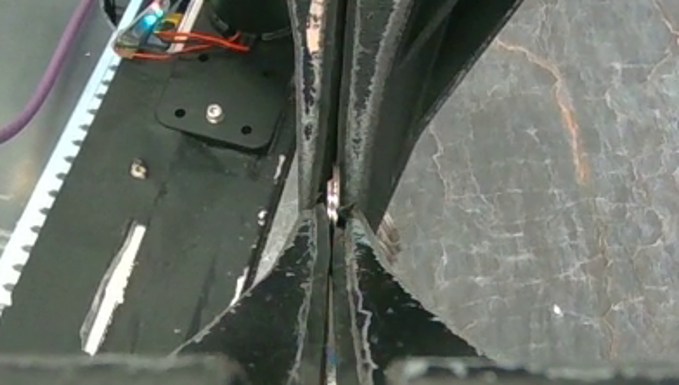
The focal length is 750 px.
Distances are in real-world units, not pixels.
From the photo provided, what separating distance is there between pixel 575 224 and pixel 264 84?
0.645ft

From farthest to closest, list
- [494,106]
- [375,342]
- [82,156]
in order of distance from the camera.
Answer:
[494,106]
[82,156]
[375,342]

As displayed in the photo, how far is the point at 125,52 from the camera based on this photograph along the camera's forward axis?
43.9 cm

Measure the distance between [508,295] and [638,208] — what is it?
0.10 meters

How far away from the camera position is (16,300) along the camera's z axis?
0.39 m

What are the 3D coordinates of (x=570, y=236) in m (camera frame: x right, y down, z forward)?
(0.129, 0.024, 0.421)

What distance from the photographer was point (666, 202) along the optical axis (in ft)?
1.42

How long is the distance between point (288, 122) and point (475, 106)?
0.373 ft

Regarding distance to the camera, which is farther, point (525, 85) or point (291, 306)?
point (525, 85)

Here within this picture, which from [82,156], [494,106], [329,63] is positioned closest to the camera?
[329,63]

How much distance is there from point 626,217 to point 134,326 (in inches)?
10.88

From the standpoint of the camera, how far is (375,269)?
0.11 m

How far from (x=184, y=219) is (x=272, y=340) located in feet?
1.10

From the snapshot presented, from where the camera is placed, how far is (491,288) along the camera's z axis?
0.41m

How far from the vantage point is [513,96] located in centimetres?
45.7

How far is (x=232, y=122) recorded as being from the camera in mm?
429

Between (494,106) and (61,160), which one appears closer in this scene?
(61,160)

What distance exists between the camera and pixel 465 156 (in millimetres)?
438

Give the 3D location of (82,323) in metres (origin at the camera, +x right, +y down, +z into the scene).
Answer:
(-0.131, 0.066, 0.385)

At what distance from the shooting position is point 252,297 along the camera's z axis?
100 mm

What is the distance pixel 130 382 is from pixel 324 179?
12.2 centimetres

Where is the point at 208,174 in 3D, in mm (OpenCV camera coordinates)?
(-74, -11, 422)

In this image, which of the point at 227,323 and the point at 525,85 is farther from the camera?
the point at 525,85
